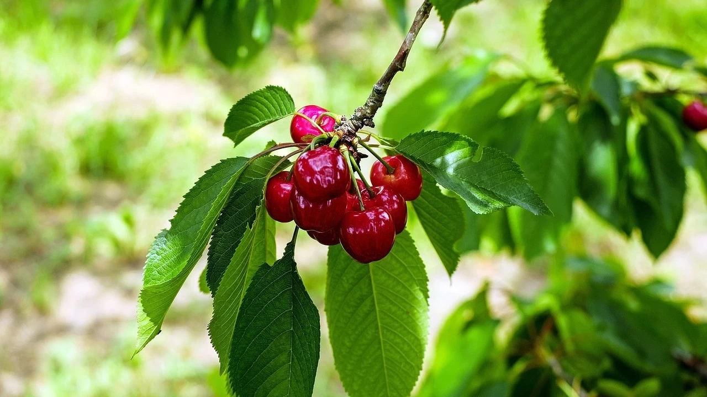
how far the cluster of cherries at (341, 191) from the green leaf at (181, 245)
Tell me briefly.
Estimated: 68 mm.
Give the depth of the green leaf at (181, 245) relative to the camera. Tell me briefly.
Looks like 362 mm.
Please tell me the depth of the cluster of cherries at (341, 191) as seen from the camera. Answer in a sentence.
I'd say 362 mm.
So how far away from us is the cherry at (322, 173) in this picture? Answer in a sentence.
That's 352 mm.
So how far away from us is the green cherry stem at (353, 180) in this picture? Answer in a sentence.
I'd estimate 387 mm.
